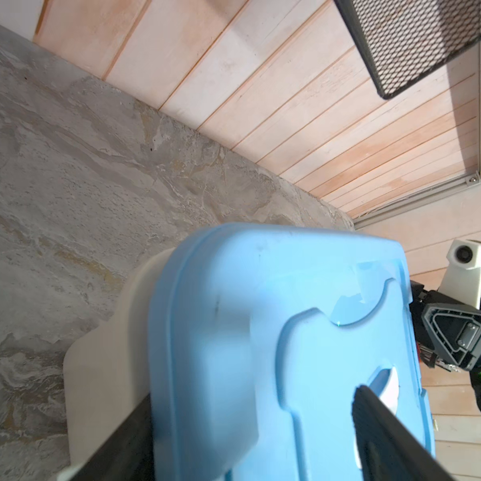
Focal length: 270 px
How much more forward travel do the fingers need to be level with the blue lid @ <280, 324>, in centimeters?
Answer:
About 2.6 cm, forward only.
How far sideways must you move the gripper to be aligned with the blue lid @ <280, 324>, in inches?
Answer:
Just about 0.4 in to the right.
